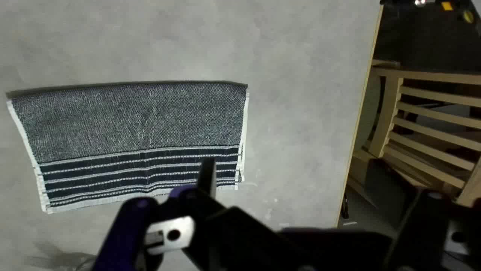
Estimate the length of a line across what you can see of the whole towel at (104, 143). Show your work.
Actual size ≈ 41.7 cm
Endpoints: (28, 154), (246, 125)
Size in the image = √((246 - 28)² + (154 - 125)²) = 220 px
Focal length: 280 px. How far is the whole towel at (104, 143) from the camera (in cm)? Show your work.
Depth = focal length · actual size / size in the image = 280 · 41.7 / 220 = 53.1 cm
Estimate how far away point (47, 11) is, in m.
0.440
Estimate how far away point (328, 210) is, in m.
0.781
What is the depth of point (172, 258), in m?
0.696
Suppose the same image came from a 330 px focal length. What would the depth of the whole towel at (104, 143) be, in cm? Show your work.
Depth = focal length · actual size / size in the image = 330 · 41.7 / 220 = 62.6 cm
